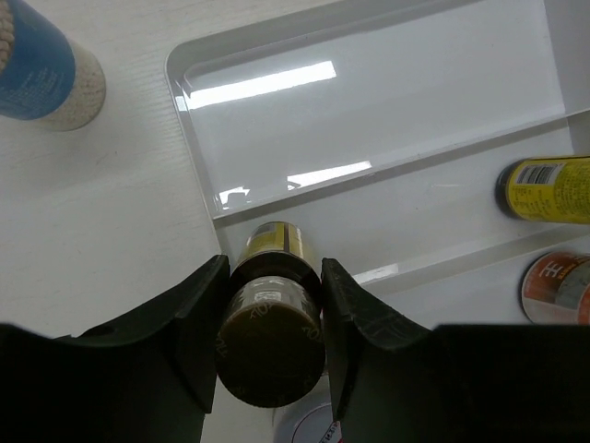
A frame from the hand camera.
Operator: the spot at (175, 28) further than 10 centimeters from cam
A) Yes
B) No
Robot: A
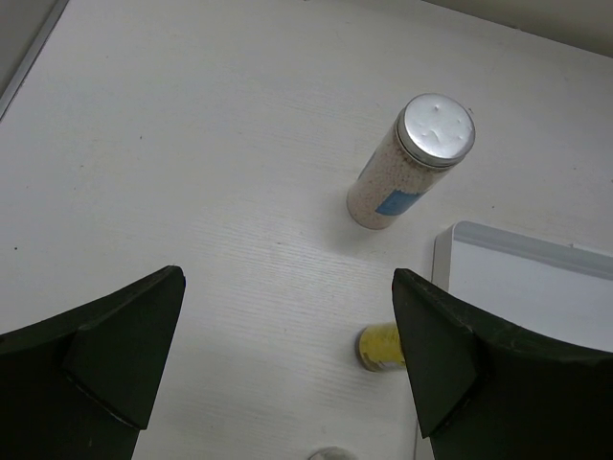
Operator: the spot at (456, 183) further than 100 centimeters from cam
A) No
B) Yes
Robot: A
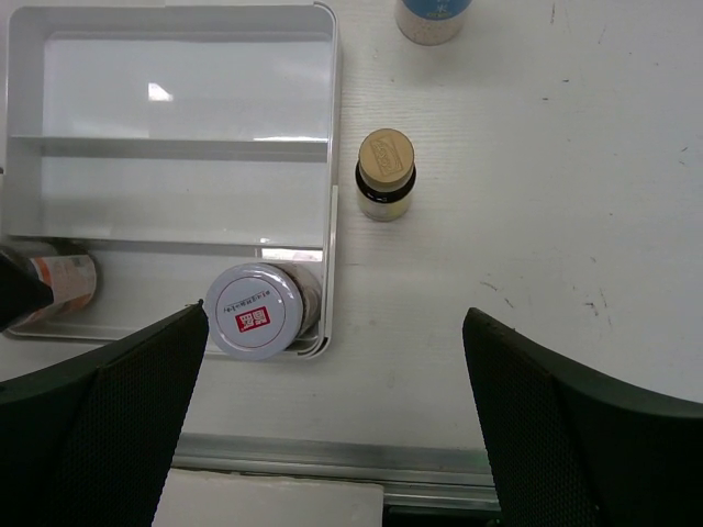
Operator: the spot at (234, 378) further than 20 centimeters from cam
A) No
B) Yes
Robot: B
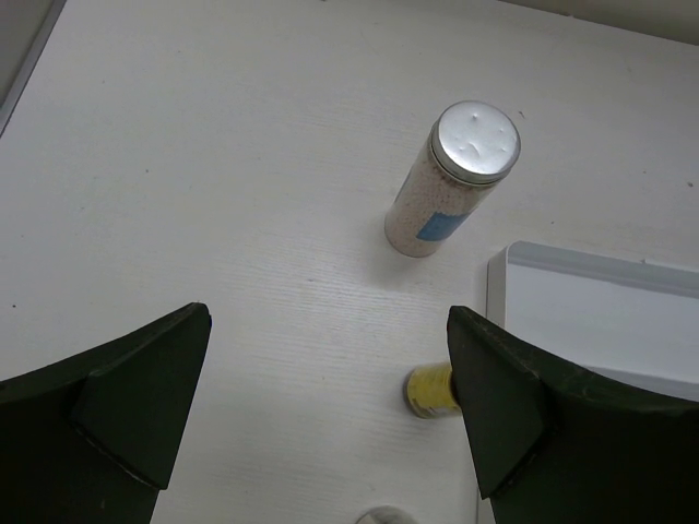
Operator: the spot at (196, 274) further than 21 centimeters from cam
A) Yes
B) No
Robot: A
